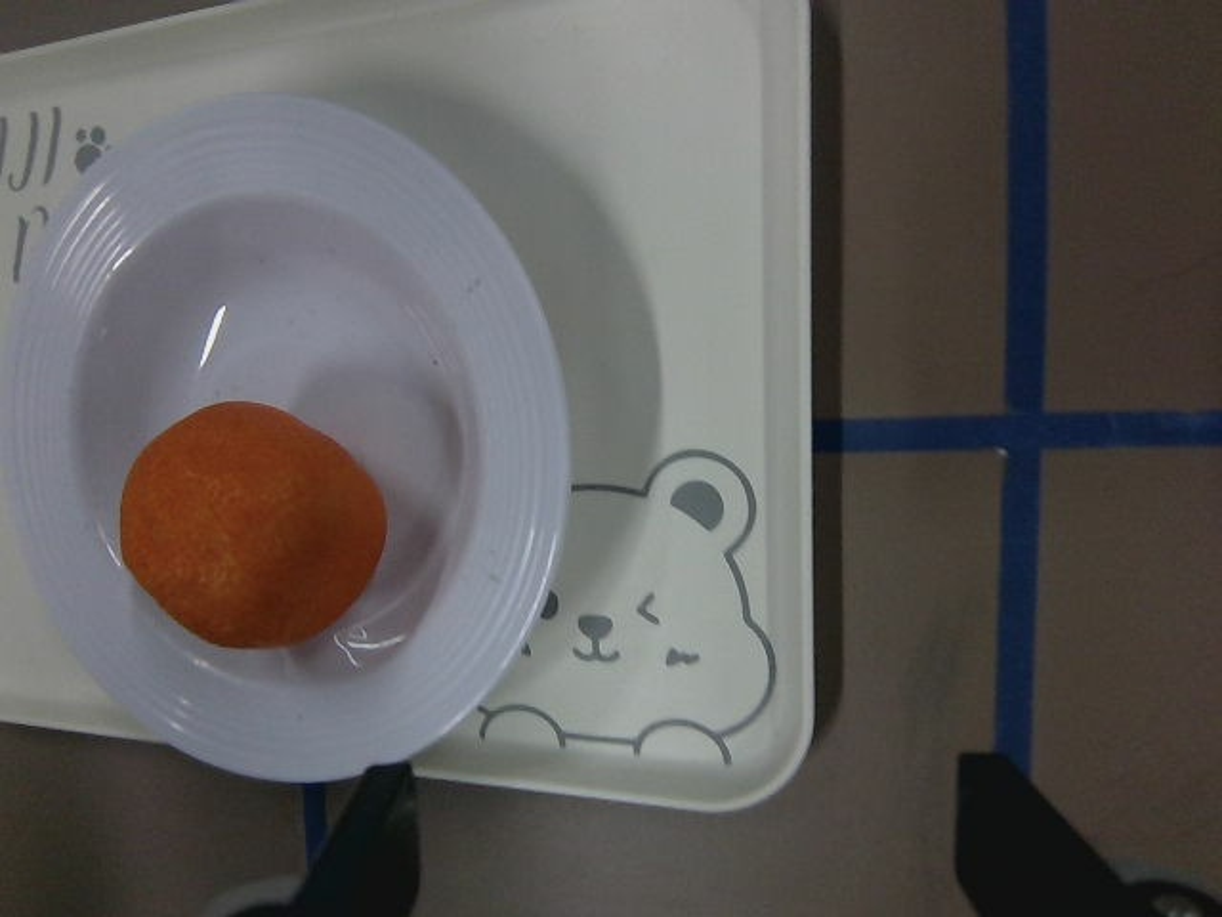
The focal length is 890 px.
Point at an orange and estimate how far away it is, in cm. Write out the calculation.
Position in the image: (252, 520)
Endpoints: (160, 435), (341, 616)
Span in the image = sqrt((341 - 160)^2 + (616 - 435)^2) = 256 px
True span ≈ 7.5 cm
Depth = focal length * true span / span in the image = 890 * 7.5 / 256 = 26.1 cm
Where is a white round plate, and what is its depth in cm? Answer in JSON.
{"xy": [270, 249], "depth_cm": 29.2}
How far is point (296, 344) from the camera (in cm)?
30.6
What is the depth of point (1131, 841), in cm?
24.8
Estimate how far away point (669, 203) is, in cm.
26.9
